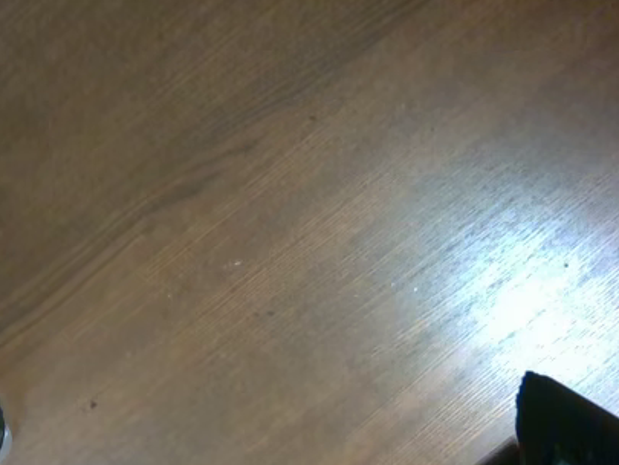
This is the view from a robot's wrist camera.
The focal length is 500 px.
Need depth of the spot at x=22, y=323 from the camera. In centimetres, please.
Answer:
About 34.2 cm
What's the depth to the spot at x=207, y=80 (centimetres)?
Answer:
About 34.6 cm
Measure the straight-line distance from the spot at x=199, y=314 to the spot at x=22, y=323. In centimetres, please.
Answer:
About 13.2 cm
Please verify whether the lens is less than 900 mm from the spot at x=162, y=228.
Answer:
Yep
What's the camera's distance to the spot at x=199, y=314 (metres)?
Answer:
About 0.365 m
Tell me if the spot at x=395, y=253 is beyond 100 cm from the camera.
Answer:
Nope
